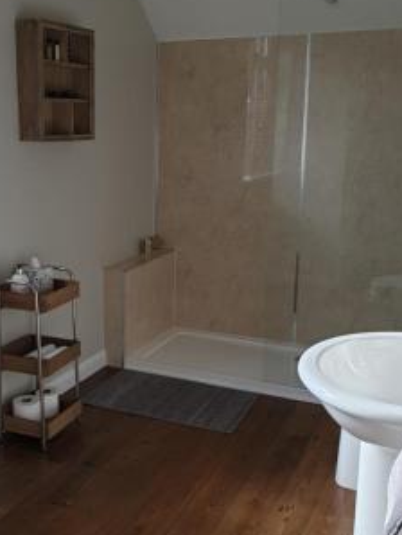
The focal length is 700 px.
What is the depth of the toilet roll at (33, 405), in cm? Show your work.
Edge pixels: (11, 410), (60, 402)
Real span ≈ 21.5 cm
Span in the image = √((60 − 11)² + (410 − 402)²) = 50 px
Distance from the camera = focal length × real span ÷ span in the image = 700 × 21.5 ÷ 50 = 301.0 cm
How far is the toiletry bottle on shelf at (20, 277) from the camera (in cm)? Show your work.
Edge pixels: (19, 266), (19, 292)
Real span ≈ 10.9 cm
Span in the image = 292 − 266 = 26 px
Distance from the camera = focal length × real span ÷ span in the image = 700 × 10.9 ÷ 26 = 293.5 cm
